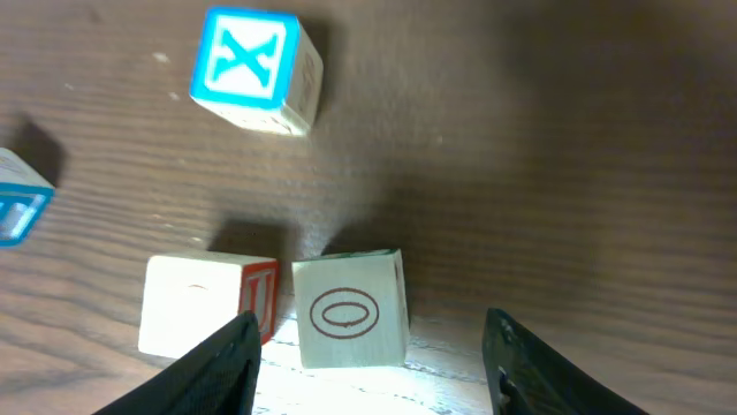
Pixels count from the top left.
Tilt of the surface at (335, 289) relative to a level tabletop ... 5°
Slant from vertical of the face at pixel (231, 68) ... 90°
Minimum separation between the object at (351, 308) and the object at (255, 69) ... 0.04 metres
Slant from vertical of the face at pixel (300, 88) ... 1°
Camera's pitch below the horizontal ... 81°
